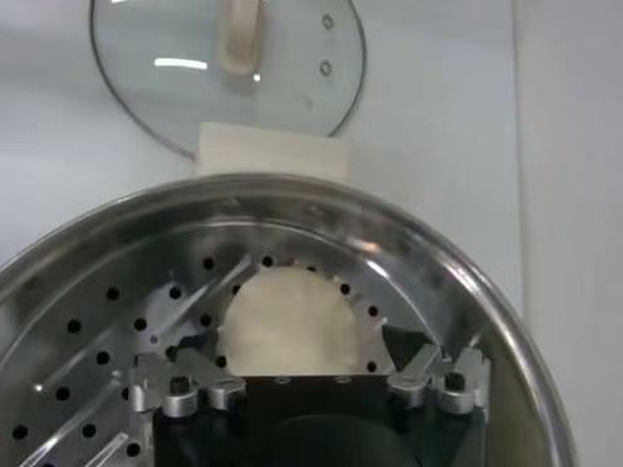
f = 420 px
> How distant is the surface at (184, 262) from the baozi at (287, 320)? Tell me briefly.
Estimated: 71 millimetres.
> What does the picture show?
A robot gripper is over a metal steamer with a round, pale bun-like item inside, and a glass lid lies nearby on a white surface.
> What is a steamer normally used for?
Cooking food with steam
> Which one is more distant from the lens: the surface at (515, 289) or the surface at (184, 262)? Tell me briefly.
Probably the surface at (515, 289).
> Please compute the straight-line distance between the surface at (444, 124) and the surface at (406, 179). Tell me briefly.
~87 millimetres
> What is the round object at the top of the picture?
It is a clear glass lid with a metal rim and a beige handle.
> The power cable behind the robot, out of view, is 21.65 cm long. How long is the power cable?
21.65 cm
